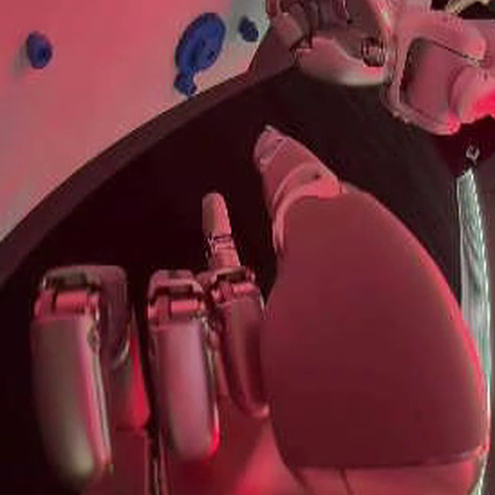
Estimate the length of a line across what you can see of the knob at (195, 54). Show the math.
True size ≈ 7.9 cm
Edge pixels: (177, 91), (215, 15)
Apparent size = √((215 - 177)² + (91 - 15)²) = 85 px
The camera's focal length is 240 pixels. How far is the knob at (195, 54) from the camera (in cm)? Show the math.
Distance = focal length · true size / apparent size = 240 · 7.9 / 85 = 22.3 cm
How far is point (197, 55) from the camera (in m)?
0.211
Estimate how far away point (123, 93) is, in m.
0.181
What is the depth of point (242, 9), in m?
0.232
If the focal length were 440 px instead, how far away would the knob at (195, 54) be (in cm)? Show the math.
Distance = focal length · true size / apparent size = 440 · 7.9 / 85 = 40.9 cm
